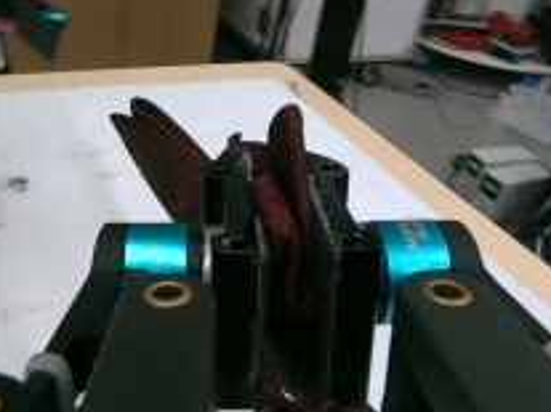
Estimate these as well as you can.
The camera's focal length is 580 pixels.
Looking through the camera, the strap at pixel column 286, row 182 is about 104 millimetres away.
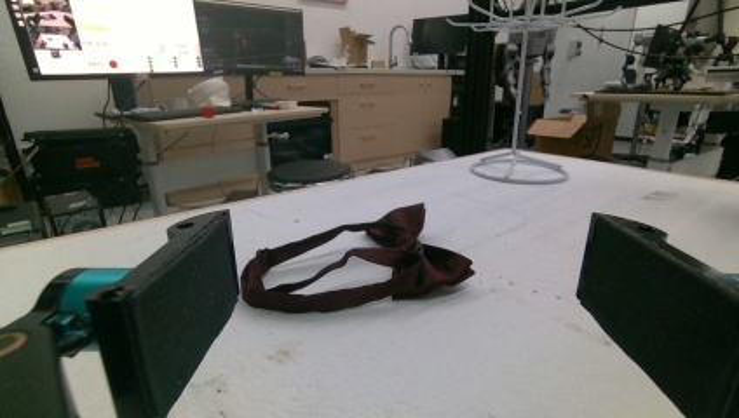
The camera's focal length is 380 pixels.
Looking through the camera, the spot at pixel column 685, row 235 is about 339 millimetres away.
